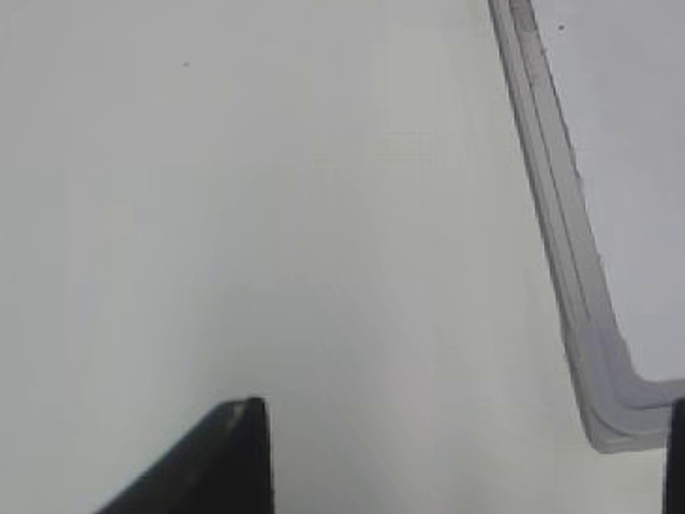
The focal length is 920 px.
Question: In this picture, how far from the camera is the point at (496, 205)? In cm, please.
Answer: Approximately 40.0 centimeters.

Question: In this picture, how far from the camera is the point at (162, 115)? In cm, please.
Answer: Approximately 45.7 centimeters.

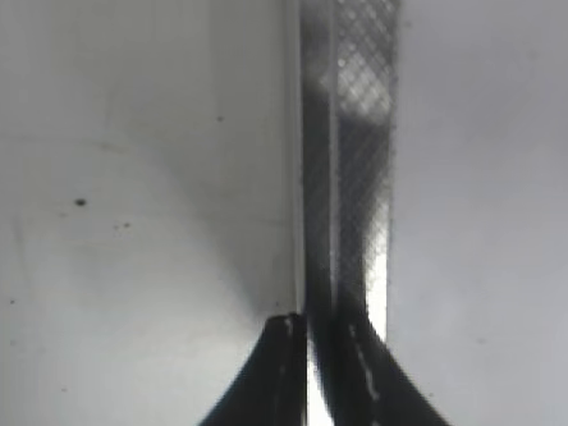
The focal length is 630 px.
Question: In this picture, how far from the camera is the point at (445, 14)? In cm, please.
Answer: Approximately 10.6 centimeters.

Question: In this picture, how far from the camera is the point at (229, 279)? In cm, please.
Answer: Approximately 12.4 centimeters.

